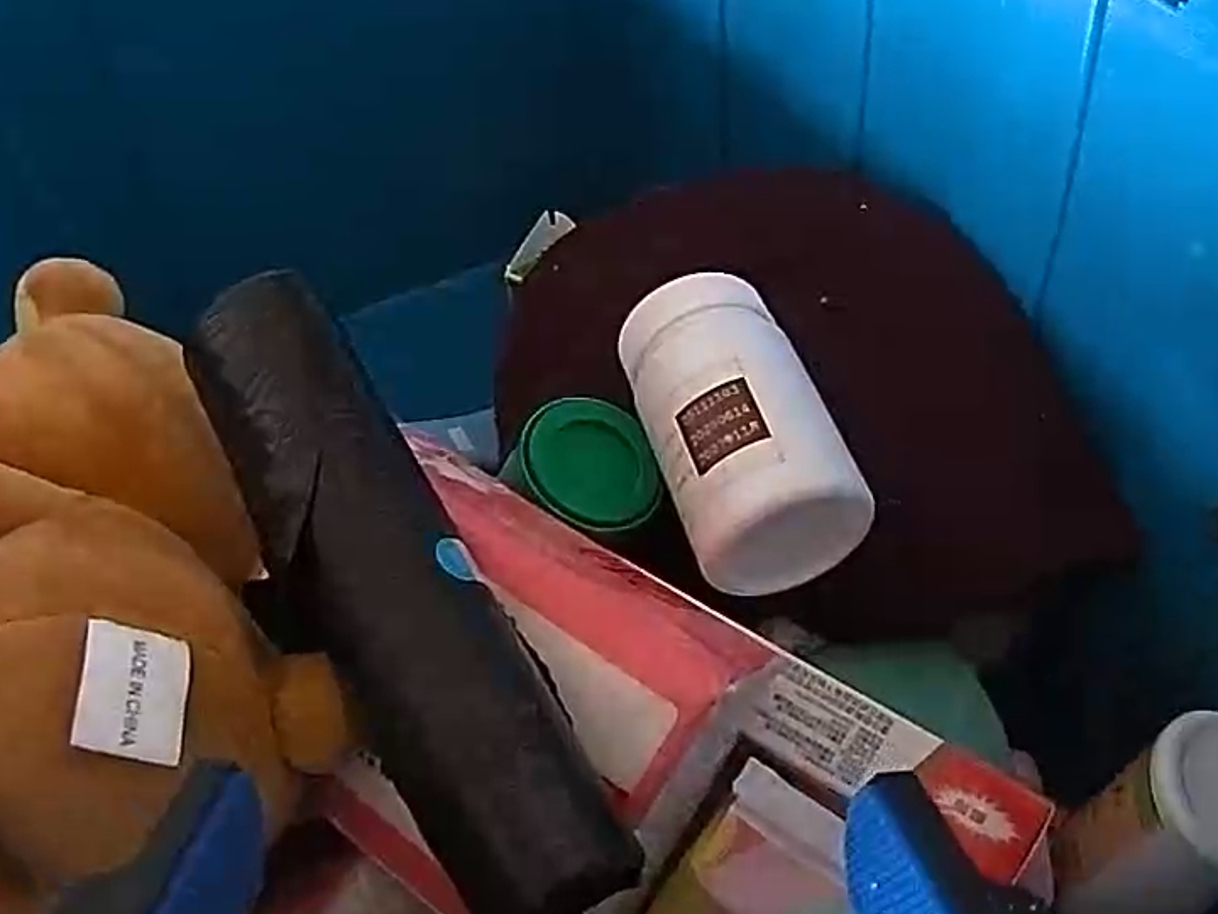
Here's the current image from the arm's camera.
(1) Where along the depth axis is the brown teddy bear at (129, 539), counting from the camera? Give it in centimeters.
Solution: Approx. 19.2 cm
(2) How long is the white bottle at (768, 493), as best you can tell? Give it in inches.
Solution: Approx. 3.5 in
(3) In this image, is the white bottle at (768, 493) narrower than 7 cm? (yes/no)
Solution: Yes
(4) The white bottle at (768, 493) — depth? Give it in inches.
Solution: Approx. 9.6 in
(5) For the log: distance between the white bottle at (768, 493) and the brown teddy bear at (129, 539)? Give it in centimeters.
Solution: Approx. 14.3 cm
